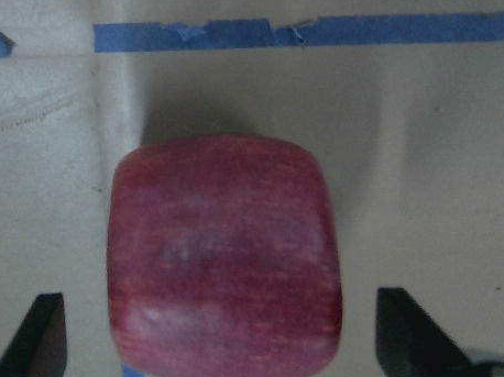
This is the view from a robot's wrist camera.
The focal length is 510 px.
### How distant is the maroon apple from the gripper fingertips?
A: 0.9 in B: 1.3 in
B

